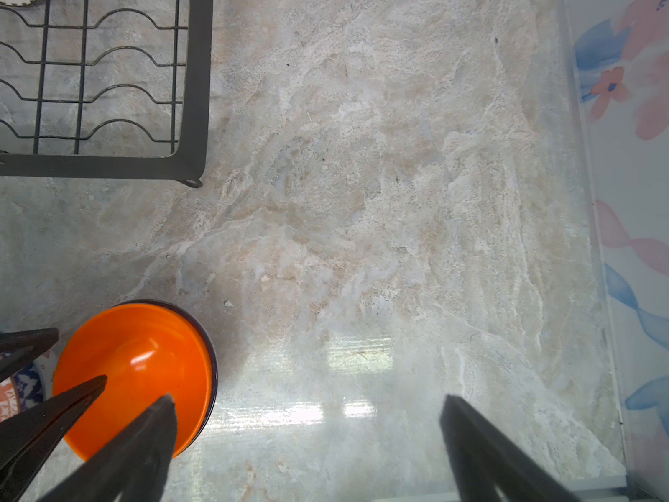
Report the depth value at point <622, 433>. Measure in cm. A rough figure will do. I'd say 30 centimeters.
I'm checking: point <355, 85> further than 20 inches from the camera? No.
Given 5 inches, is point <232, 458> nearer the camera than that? No.
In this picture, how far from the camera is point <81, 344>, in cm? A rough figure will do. Roughly 20 centimeters.
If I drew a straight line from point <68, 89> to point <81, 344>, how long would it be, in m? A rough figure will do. It's about 0.24 meters.
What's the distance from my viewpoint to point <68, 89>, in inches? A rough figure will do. Depth: 10 inches.
